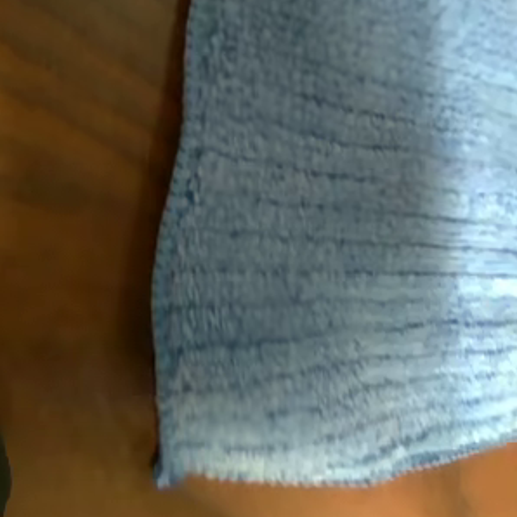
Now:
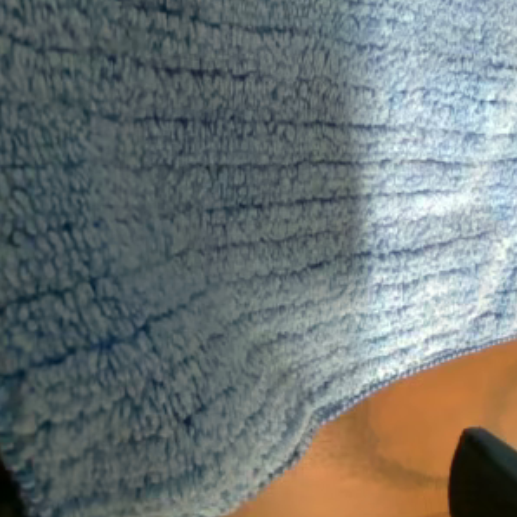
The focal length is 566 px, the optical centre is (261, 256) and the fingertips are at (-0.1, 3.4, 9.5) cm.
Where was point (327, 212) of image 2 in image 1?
[420, 283]
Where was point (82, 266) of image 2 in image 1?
[226, 294]
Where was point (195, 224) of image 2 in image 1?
[324, 280]
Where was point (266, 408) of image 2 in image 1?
[347, 436]
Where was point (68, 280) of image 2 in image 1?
[218, 301]
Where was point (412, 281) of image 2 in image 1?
[496, 350]
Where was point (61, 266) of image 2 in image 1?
[216, 292]
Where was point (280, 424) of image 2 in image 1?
[356, 452]
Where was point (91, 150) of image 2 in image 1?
[252, 225]
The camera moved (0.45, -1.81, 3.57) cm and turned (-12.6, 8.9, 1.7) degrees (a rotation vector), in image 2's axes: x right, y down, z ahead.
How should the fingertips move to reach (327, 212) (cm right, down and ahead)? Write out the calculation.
In image 1: (420, 283)
Lens distortion: small
Corrected for the turn = (420, 283) rotated by (12.6, -8.9, -1.7) degrees = (329, 155)
Shift in y = 155 − 212 = -57 px
Pixels from centre = 155 − 256 = -101 px
Depth = (focal length × move down − pixels from centre × move ahead) / shift = (566 × (-1.81) − (-101) × 3.57) / (-57) = (-1024.46 − (-360.57)) / (-57) = -663.89 / (-57) = 11.6 cm
Right of the camera = (x − centre x) × depth / focal length = (327 − 261) × 11.6 / 566 = 1.4 cm
Down from the camera = (y − centre y) × depth / focal length = (212 − 256) × 11.6 / 566 = -0.9 cm
From the fingertips = (right, down, depth) − fingertips = (1.4, -0.9, 11.6) − (-0.1, 3.4, 9.5) = (1.5, -4.3, 2.1) cm
Would the fingertips close on that exact spot? no
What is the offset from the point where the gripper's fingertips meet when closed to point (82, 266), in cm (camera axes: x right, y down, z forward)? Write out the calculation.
In image 1: (226, 294)
Lens distortion: small
Corrected for the turn = (226, 294) rotated by (12.6, -8.9, -1.7) degrees = (134, 170)
Shift in y = 170 − 266 = -96 px
Pixels from centre = 170 − 256 = -86 px
Depth = (focal length × move down − pixels from centre × move ahead) / shift = (566 × (-1.81) − (-86) × 3.57) / (-96) = (-1024.46 − (-307.02)) / (-96) = -717.44 / (-96) = 7.5 cm
Right of the camera = (x − centre x) × depth / focal length = (82 − 261) × 7.5 / 566 = -2.4 cm
Down from the camera = (y − centre y) × depth / focal length = (266 − 256) × 7.5 / 566 = 0.1 cm
From the fingertips = (right, down, depth) − fingertips = (-2.4, 0.1, 7.5) − (-0.1, 3.4, 9.5) = (-2.3, -3.3, -2.0) cm
Would the fingertips close on that exact spot? no
